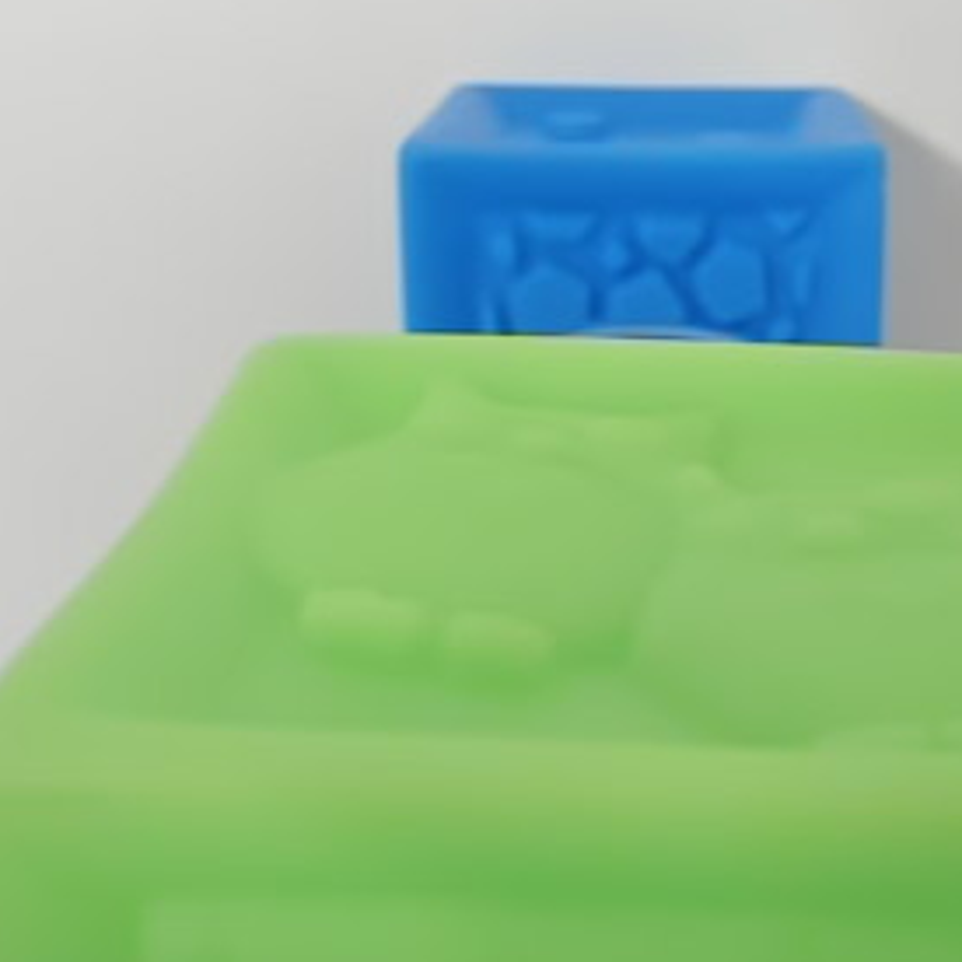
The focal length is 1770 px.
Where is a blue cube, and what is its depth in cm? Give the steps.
Pixel: (564, 208)
Edges: (403, 210), (882, 216)
Span in the image = √((882 - 403)² + (216 - 210)²) = 479 px
Real span ≈ 5.2 cm
Depth = focal length × real span / span in the image = 1770 × 5.2 / 479 = 19.2 cm
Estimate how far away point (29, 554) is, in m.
0.26
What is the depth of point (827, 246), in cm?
19.6
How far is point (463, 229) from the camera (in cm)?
19.3
